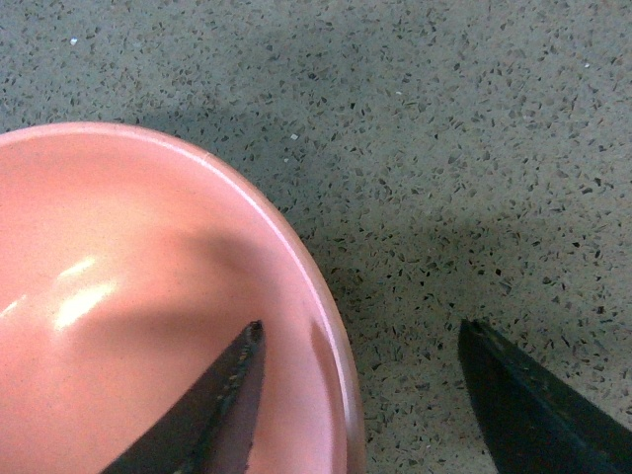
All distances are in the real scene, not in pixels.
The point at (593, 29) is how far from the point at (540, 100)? 0.033 metres
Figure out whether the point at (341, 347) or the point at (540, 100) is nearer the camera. The point at (341, 347)
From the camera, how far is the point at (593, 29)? 0.136 metres
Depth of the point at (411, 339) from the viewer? 0.124 metres
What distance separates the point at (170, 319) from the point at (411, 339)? 0.079 metres
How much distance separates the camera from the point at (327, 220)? 0.136 metres
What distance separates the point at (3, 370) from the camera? 0.124 metres
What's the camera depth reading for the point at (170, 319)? 0.131 metres
